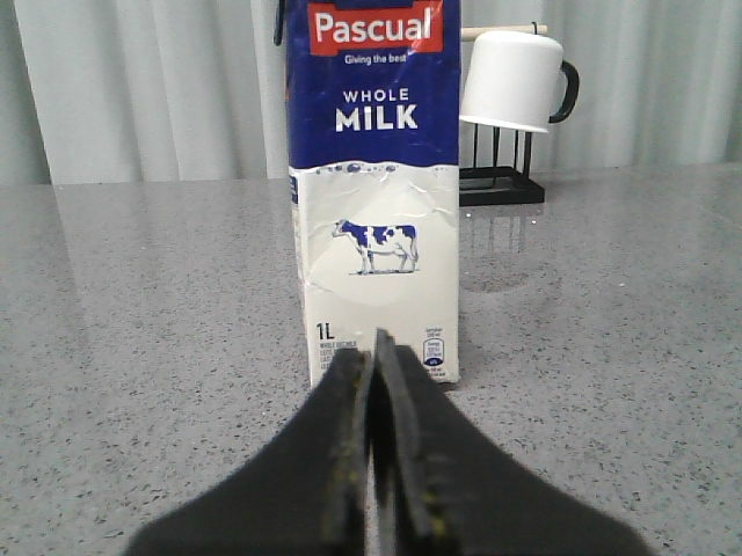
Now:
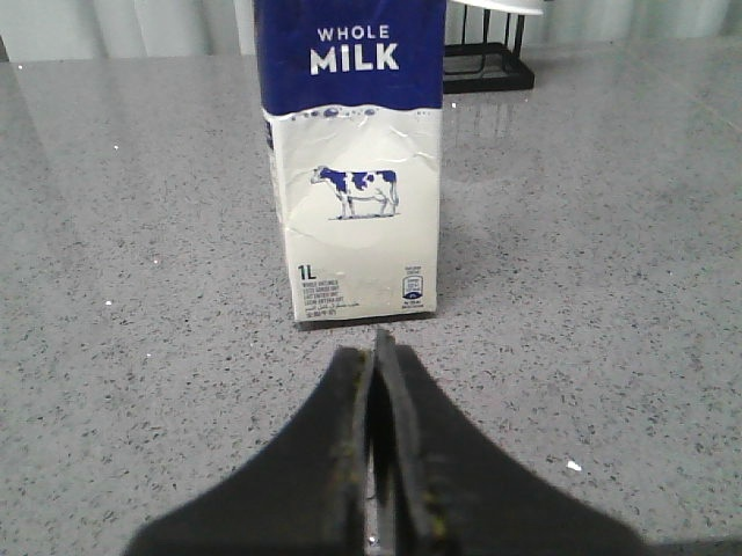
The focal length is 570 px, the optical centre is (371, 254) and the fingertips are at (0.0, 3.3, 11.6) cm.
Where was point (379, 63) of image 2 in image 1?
[399, 123]
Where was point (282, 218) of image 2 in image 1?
[302, 273]
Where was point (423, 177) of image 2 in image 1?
[442, 233]
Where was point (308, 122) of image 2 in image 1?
[332, 176]
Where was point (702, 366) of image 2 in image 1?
out of view
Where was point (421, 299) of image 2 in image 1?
[442, 366]
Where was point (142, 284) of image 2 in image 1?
[155, 359]
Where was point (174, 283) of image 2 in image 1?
[188, 358]
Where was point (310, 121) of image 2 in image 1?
[333, 175]
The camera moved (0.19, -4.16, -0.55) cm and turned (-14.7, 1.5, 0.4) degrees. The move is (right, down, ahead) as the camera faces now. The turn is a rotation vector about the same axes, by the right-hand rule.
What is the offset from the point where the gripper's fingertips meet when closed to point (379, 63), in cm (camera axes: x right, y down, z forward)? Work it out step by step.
Match in image 1: (399, 123)
Lens distortion: small
With the camera's turn undone = (399, 123) rotated by (14.7, -1.5, -0.4) degrees = (384, -44)
Parallax in y = -44 - 63 = -107 px
Pixels from centre = -44 - 254 = -298 px
Depth = (focal length * move down - pixels from centre * move ahead) / parallax = (570 * (-4.16) - (-298) * (-0.55)) / (-107) = (-2371.2 - 163.9) / (-107) = -2535.1 / (-107) = 23.7 cm
Right of the camera = (x - centre x) * depth / focal length = (379 - 371) * 23.7 / 570 = 0.3 cm
Down from the camera = (y - centre y) * depth / focal length = (63 - 254) * 23.7 / 570 = -7.9 cm
From the fingertips = (right, down, depth) - fingertips = (0.3, -7.9, 23.7) - (0.0, 3.3, 11.6) = (0.3, -11.2, 12.1) cm
If I closed now, would that point be between the fingertips? no
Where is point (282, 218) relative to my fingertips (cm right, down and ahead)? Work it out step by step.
Match in image 1: (302, 273)
Lens distortion: small
With the camera's turn undone = (302, 273) rotated by (14.7, -1.5, -0.4) degrees = (284, 125)
Parallax in y = 125 - 218 = -93 px
Pixels from centre = 125 - 254 = -129 px
Depth = (focal length * move down - pixels from centre * move ahead) / parallax = (570 * (-4.16) - (-129) * (-0.55)) / (-93) = (-2371.2 - 70.95) / (-93) = -2442.15 / (-93) = 26.3 cm
Right of the camera = (x - centre x) * depth / focal length = (282 - 371) * 26.3 / 570 = -4.1 cm
Down from the camera = (y - centre y) * depth / focal length = (218 - 254) * 26.3 / 570 = -1.7 cm
From the fingertips = (right, down, depth) - fingertips = (-4.1, -1.7, 26.3) - (0.0, 3.3, 11.6) = (-4.1, -5.0, 14.7) cm
If I closed now, would that point be between the fingertips? no
